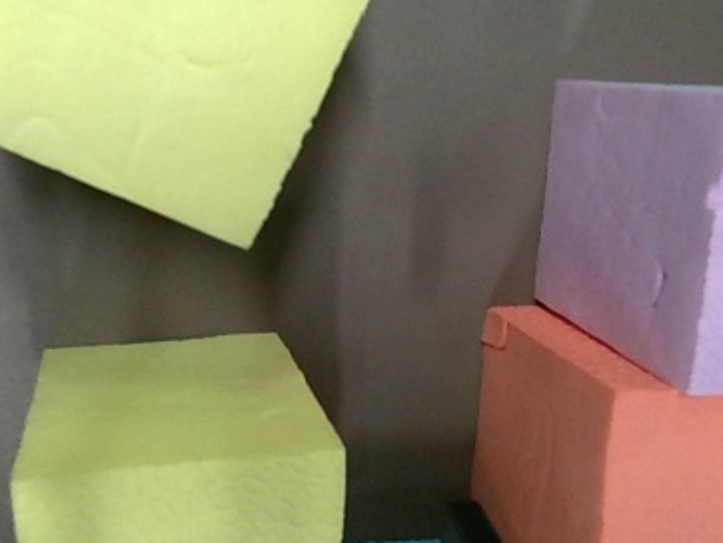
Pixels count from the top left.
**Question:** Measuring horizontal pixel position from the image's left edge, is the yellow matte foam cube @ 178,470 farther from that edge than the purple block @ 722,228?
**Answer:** no

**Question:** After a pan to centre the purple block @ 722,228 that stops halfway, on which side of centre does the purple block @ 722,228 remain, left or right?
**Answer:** right

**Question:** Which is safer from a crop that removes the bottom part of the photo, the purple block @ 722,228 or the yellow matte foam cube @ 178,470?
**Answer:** the purple block

